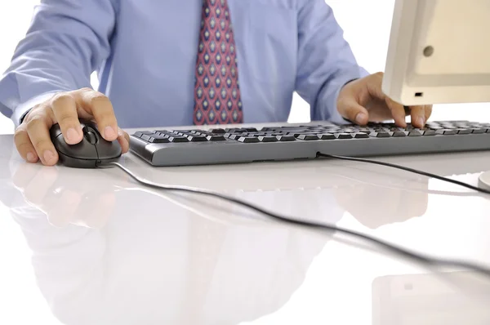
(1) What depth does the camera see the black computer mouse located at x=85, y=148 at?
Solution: 71.5 cm
